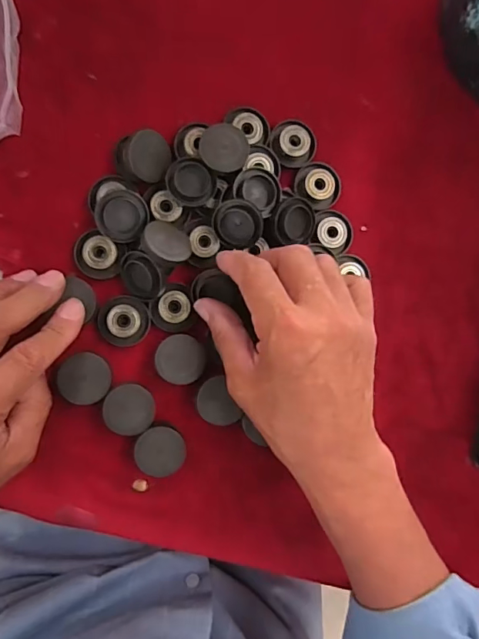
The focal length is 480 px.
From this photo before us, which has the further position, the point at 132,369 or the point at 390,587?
the point at 132,369

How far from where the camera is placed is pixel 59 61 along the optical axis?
12.22 inches

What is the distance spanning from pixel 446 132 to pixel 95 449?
0.337 m

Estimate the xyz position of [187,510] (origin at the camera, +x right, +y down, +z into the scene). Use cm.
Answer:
(-3.5, 13.0, 32.3)

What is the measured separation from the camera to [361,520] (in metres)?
0.255

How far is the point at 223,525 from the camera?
0.323 m

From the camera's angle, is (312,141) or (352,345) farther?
(312,141)

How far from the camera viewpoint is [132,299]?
0.316 m

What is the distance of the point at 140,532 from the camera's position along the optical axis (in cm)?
31.9

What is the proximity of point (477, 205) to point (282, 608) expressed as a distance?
384mm

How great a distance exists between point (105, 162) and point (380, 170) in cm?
19.6

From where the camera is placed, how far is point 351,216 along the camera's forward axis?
1.129 feet

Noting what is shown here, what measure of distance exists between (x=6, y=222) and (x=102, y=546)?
0.885 feet

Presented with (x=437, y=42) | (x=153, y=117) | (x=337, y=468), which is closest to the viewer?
(x=337, y=468)

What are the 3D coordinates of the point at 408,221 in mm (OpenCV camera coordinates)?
(125, -72, 350)

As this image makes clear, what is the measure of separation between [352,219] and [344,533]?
0.685 ft

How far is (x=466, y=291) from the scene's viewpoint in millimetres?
355

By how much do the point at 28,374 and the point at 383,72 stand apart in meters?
0.319

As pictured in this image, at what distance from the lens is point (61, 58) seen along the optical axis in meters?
0.311

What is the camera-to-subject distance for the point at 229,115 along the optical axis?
0.327 meters

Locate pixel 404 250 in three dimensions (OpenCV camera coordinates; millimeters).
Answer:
(121, -51, 349)

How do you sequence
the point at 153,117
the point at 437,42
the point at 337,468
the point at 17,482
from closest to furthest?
the point at 337,468, the point at 17,482, the point at 153,117, the point at 437,42
